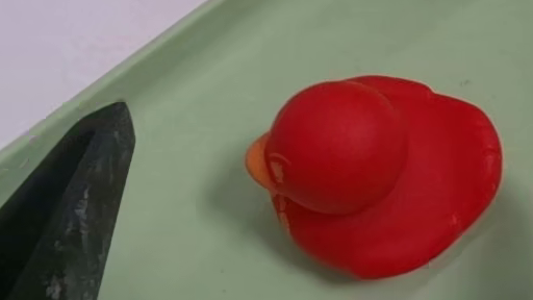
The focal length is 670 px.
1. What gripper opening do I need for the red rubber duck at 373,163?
4.5 cm.
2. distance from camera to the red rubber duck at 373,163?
12.8 cm.
